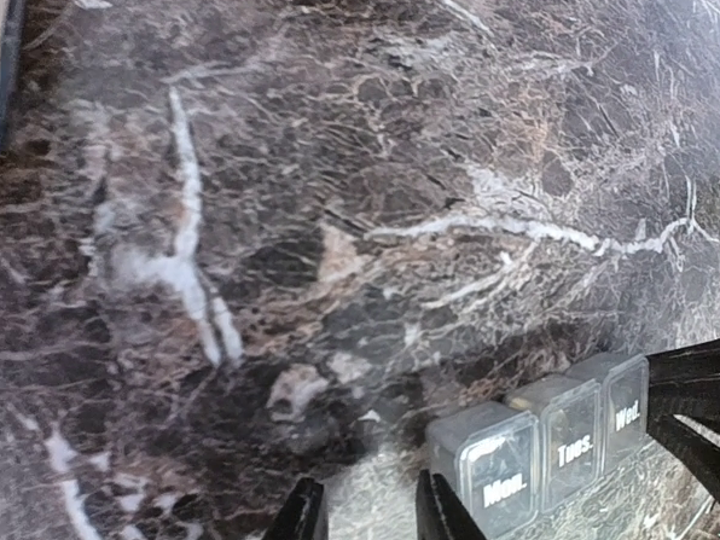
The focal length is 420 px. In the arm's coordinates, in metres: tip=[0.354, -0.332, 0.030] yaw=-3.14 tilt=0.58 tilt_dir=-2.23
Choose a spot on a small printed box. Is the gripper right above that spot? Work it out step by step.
Small printed box: at (564, 404)
Spot straight below the gripper: (351, 469)
Offset right in the picture: about 0.057 m
Offset up in the picture: about 0.016 m
Picture right, in the arm's axes = (cos(yaw), sin(yaw)) = (cos(-3.14), sin(-3.14)) = (-1.000, -0.002)
Picture up, in the arm's axes = (-sin(yaw), cos(yaw)) = (0.002, -1.000)
Move = offset right * picture right + offset up * picture up = 0.057 * (-1.000, -0.002) + 0.016 * (0.002, -1.000) = (-0.057, -0.016) m
Target = tip + move = (0.354, -0.332) + (-0.057, -0.016) = (0.297, -0.348) m
Length of the move = sqrt((-0.057)^2 + (-0.016)^2) = 0.059 m
Lined up (within 0.02 m)? 0.059 >= 0.02, so no
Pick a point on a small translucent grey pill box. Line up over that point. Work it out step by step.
Small translucent grey pill box: at (623, 375)
Spot straight below the gripper: (351, 469)
Offset right in the picture: about 0.087 m
Offset up in the picture: about 0.020 m
Picture right, in the arm's axes = (cos(yaw), sin(yaw)) = (cos(-3.14), sin(-3.14)) = (-1.000, -0.002)
Picture up, in the arm's axes = (-sin(yaw), cos(yaw)) = (0.002, -1.000)
Move = offset right * picture right + offset up * picture up = 0.087 * (-1.000, -0.002) + 0.020 * (0.002, -1.000) = (-0.087, -0.020) m
Target = tip + move = (0.354, -0.332) + (-0.087, -0.020) = (0.267, -0.352) m
Length of the move = sqrt((-0.087)^2 + (-0.020)^2) = 0.089 m
Lined up before the move (within 0.02 m)? 0.089 >= 0.02, so no
